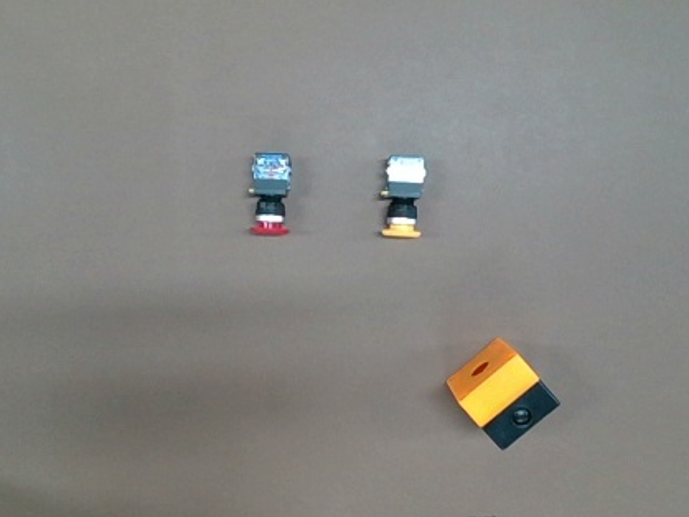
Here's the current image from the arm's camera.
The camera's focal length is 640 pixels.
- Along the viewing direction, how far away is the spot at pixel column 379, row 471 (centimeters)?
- About 67.2 cm
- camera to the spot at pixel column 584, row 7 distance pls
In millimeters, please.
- About 628 mm
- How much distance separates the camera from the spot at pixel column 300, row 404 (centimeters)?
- About 66.5 cm
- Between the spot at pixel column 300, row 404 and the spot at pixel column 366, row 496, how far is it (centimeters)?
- About 12.5 cm
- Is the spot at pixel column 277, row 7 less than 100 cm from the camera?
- Yes
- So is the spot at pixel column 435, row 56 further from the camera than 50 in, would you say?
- No
